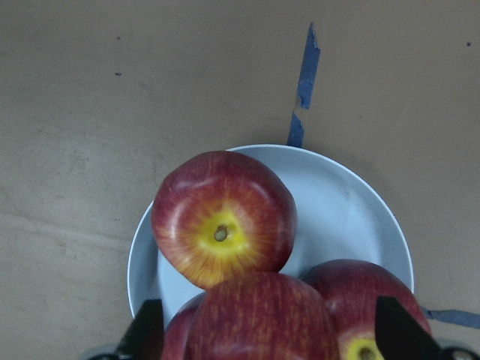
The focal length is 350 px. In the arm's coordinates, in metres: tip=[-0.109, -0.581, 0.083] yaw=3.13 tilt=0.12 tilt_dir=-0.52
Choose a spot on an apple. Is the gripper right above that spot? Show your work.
Apple: at (223, 211)
Where the gripper would land: (268, 307)
Error right in the picture: about -0.021 m
Error up in the picture: about 0.044 m
Picture right, in the arm's axes = (cos(yaw), sin(yaw)) = (cos(3.13), sin(3.13)) = (-1.000, 0.012)
Picture up, in the arm's axes = (-sin(yaw), cos(yaw)) = (-0.012, -1.000)
Move = error right * picture right + error up * picture up = -0.021 * (-1.000, 0.012) + 0.044 * (-0.012, -1.000) = (0.020, -0.044) m
New position = tip + move = (-0.109, -0.581) + (0.020, -0.044) = (-0.089, -0.625) m
Length of the move = sqrt(0.020^2 + (-0.044)^2) = 0.048 m
Lined up (within 0.02 m)? 0.048 >= 0.02, so no
